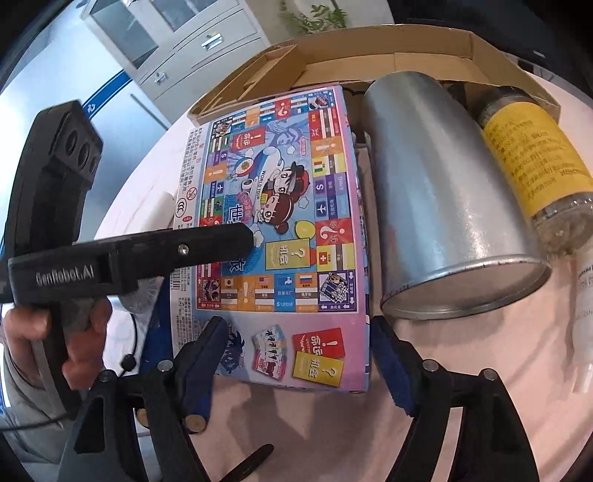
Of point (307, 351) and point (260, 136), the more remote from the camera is point (260, 136).
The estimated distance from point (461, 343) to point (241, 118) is 25.1 centimeters.
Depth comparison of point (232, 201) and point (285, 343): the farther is point (232, 201).
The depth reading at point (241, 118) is 15.3 centimeters.
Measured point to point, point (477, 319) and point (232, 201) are 21.0 centimeters apart.
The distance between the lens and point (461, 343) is 13.9 centimeters.
